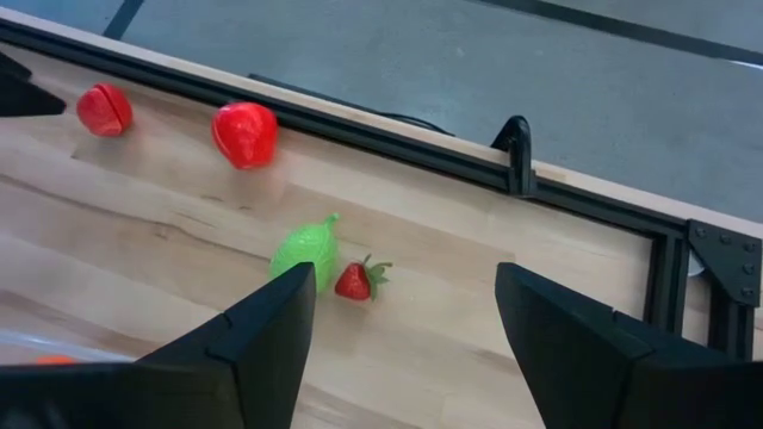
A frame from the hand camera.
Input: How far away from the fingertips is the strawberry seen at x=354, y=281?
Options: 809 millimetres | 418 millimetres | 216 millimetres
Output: 216 millimetres
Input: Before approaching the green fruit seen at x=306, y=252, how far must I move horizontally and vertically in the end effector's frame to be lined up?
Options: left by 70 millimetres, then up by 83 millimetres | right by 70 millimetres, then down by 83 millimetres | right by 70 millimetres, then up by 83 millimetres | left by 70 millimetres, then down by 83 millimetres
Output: left by 70 millimetres, then down by 83 millimetres
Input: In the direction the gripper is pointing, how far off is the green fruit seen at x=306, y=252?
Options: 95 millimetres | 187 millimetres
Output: 187 millimetres
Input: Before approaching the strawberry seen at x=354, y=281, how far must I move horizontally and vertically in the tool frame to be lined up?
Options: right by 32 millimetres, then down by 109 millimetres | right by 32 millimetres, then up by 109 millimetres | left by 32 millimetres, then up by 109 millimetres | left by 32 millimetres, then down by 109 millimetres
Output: left by 32 millimetres, then down by 109 millimetres
